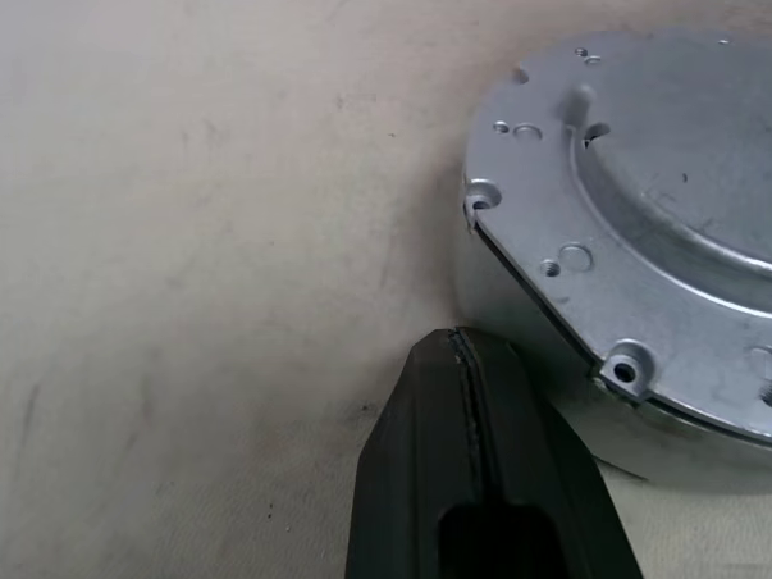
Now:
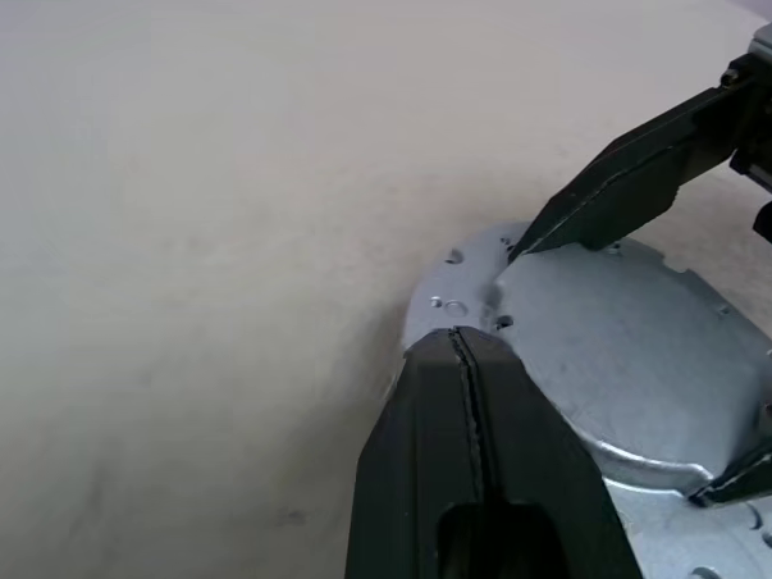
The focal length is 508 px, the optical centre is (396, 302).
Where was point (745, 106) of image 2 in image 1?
out of view
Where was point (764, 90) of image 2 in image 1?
out of view
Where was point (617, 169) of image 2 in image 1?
out of view
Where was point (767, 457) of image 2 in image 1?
out of view
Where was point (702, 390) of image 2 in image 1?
out of view
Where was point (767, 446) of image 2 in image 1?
out of view
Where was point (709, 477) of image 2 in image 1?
out of view
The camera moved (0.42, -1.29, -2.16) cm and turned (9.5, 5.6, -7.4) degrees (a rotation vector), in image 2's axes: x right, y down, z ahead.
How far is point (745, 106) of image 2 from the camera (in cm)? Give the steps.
Same point in image 1: out of view, so can't triangulate
Depth ≈ 12.9 cm
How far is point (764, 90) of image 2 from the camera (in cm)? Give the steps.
Same point in image 1: out of view, so can't triangulate
Depth ≈ 12.4 cm
